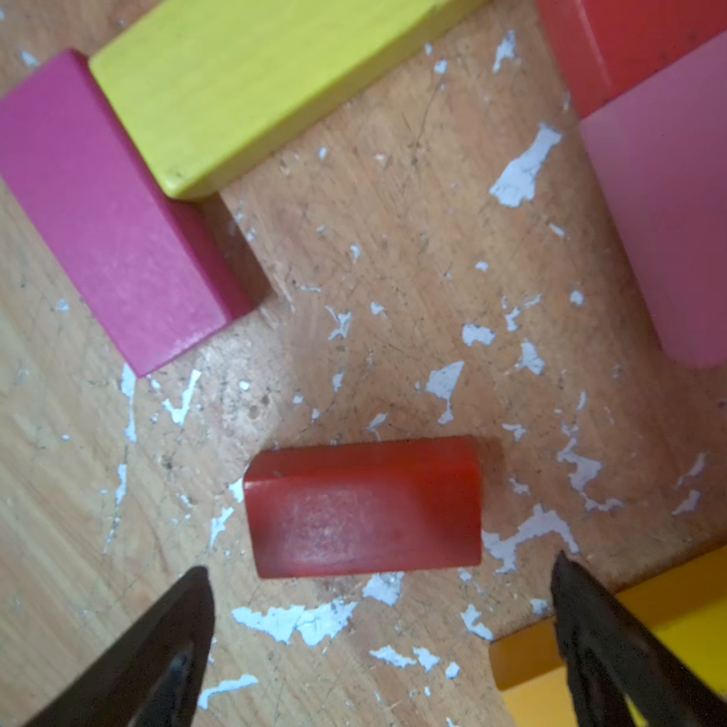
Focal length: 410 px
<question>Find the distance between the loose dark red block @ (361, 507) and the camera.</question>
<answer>10.4 centimetres</answer>
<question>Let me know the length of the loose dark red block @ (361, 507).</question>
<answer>6.0 centimetres</answer>
